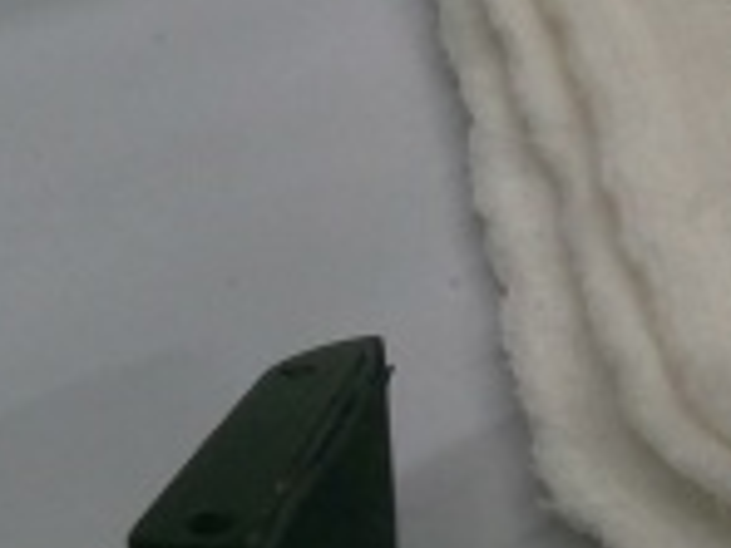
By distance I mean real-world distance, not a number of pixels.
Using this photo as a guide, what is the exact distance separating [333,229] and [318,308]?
0.040 ft

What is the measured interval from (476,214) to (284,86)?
0.109ft

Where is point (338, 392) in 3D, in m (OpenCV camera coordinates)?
(-0.002, 0.010, 0.088)

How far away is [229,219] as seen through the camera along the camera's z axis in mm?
147

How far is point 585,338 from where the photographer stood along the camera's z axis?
0.448ft

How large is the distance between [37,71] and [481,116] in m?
0.059

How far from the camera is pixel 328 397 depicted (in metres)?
0.086

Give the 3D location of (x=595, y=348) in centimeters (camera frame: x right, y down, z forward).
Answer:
(3.0, 0.9, 13.5)

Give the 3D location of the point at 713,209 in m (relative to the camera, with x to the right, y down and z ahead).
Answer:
(0.046, -0.009, 0.138)

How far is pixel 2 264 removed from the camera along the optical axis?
14.1cm

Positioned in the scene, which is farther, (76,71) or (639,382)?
(76,71)

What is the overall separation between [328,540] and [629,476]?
0.059m

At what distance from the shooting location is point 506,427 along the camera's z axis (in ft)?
0.434

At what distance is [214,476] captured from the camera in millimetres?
76

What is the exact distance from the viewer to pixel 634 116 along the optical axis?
0.477 feet

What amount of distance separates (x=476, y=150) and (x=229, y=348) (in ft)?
0.146

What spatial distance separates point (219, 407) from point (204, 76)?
0.050 meters

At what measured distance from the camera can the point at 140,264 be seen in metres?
0.142

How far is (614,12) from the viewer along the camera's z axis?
0.155m

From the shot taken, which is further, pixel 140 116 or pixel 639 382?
pixel 140 116
